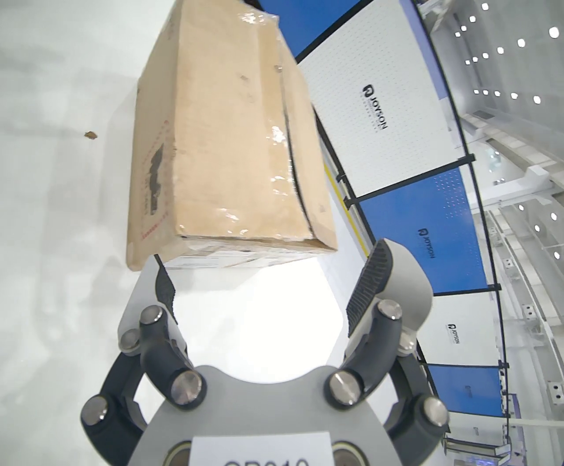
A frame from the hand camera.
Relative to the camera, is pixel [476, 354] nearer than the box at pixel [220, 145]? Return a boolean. false
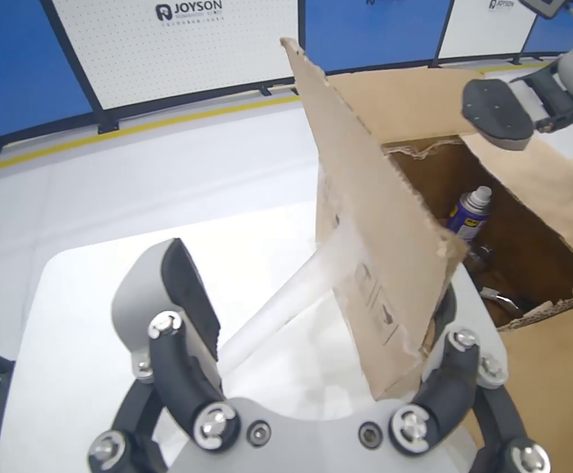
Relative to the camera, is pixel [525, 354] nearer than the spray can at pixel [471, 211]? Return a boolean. true
